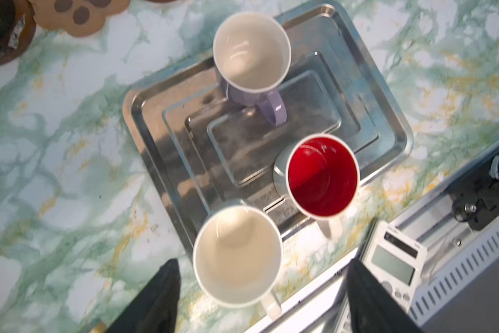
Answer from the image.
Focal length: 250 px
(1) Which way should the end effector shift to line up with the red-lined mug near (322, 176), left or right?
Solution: Right
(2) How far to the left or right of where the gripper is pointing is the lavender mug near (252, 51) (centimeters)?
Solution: Left by 0.7 centimeters
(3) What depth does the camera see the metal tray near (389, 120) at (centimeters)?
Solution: Approx. 38.1 centimeters
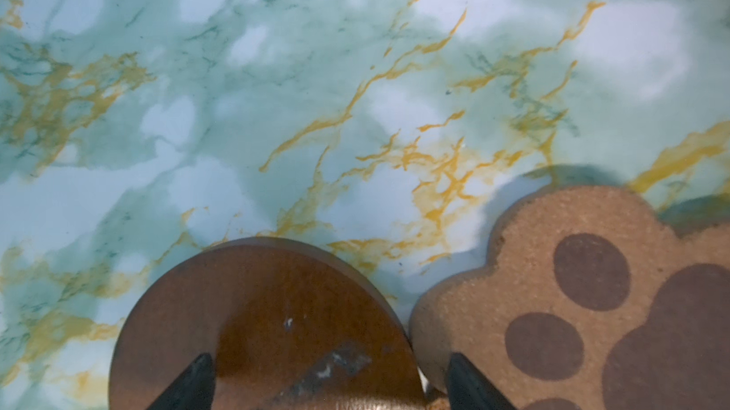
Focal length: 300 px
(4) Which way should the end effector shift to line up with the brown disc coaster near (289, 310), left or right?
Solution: Left
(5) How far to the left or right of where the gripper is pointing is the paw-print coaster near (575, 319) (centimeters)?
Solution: Right by 7.9 centimeters
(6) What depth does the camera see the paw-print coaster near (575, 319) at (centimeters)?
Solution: Approx. 9.4 centimeters
